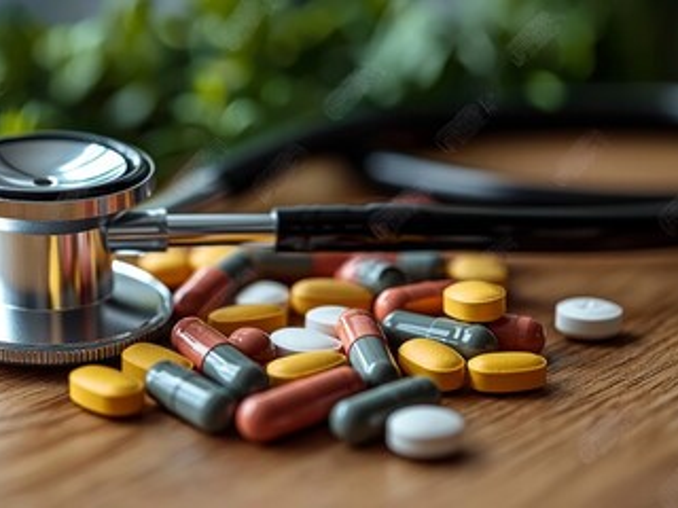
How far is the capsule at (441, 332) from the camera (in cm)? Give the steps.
Edges: (381, 323), (498, 346)
Real size ≈ 2.0 cm
Size in pixels = sqrt((498 - 381)^2 + (346 - 323)^2) = 119 px
Focal length ≈ 1620 px
Depth = focal length * real size / size in pixels = 1620 * 2.0 / 119 = 27.2 cm
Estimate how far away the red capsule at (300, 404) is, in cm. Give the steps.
Edges: (235, 427), (363, 382)
Real size ≈ 2.1 cm
Size in pixels = sqrt((363 - 235)^2 + (427 - 382)^2) = 136 px
Depth = focal length * real size / size in pixels = 1620 * 2.1 / 136 = 25.0 cm
